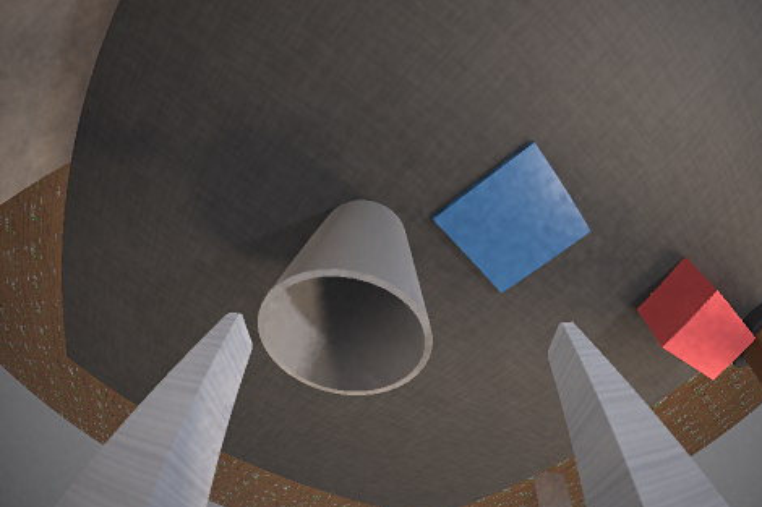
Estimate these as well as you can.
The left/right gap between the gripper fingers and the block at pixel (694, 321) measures 21 centimetres to the right.
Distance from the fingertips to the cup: 9 centimetres.
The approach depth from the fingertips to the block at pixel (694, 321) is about 6 centimetres.
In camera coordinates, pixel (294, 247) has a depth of 22 centimetres.
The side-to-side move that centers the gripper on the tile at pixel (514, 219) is 6 centimetres to the right.
